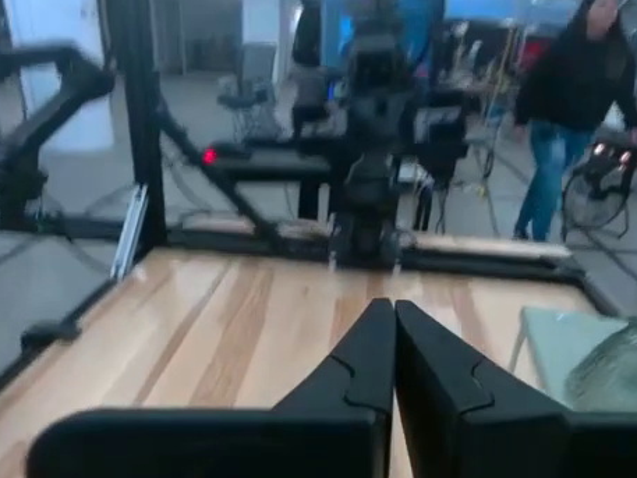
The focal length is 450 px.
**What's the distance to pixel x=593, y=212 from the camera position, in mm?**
about 3585 mm

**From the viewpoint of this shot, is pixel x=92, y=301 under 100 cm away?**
yes

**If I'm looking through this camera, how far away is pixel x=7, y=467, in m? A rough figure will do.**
about 0.39 m

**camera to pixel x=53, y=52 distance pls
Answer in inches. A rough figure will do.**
about 32 in

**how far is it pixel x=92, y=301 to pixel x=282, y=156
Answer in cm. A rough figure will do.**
about 63 cm

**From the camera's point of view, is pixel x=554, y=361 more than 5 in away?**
yes

